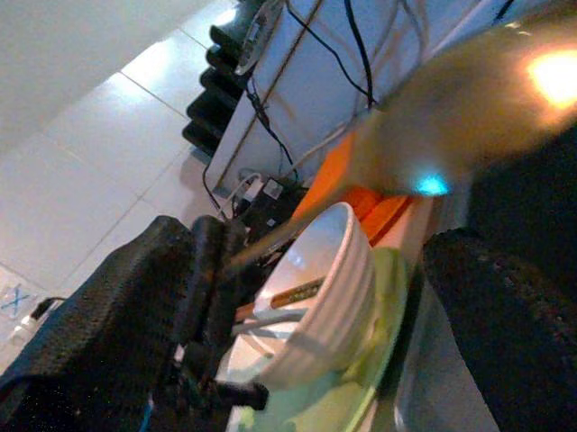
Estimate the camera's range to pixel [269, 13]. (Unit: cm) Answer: 47
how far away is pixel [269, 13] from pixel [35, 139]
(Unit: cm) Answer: 64
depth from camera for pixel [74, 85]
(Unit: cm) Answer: 88
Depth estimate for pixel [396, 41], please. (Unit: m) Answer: 0.46
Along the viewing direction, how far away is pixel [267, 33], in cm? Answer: 50
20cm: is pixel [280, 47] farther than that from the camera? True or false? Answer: True
